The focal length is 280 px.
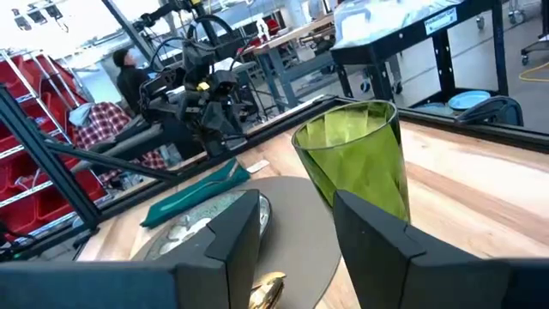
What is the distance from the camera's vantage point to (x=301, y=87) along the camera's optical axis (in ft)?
9.607

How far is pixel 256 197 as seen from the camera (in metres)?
0.097

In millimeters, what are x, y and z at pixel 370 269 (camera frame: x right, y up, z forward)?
(27, -32, 76)

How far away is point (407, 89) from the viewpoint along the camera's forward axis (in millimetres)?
2655

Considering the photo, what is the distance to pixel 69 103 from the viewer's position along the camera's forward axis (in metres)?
2.437

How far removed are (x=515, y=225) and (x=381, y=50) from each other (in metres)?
0.993

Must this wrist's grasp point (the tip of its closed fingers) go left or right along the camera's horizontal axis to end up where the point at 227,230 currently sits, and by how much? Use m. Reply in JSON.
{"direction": "left", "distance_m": 0.022}

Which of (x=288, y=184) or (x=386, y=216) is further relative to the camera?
(x=288, y=184)

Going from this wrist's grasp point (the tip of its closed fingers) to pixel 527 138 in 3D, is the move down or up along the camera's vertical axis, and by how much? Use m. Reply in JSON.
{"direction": "up", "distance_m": 0.038}

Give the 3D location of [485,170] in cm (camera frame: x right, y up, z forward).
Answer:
(25.9, -2.0, 33.6)

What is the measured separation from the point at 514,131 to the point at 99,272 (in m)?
0.476

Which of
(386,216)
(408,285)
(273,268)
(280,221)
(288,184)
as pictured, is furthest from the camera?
(288,184)

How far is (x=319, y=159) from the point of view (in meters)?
0.183

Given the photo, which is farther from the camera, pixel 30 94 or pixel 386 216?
pixel 30 94

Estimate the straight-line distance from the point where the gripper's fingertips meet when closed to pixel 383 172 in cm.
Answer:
9.8

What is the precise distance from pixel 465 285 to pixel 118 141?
942 millimetres

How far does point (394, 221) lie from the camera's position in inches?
3.04

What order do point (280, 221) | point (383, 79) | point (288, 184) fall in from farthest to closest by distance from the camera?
point (383, 79)
point (288, 184)
point (280, 221)

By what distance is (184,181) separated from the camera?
0.756 meters

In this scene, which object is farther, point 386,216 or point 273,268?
point 273,268

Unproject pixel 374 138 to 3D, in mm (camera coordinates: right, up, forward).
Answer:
(64, 10, 175)

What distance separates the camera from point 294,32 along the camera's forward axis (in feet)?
7.684

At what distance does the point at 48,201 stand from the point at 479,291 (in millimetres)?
3012

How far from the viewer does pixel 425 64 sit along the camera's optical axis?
114.57 inches

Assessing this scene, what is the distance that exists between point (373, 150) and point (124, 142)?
2.677 feet

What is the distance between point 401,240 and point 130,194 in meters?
0.861

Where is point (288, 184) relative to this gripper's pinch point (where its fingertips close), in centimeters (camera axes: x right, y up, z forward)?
(1.7, -3.3, 37.9)
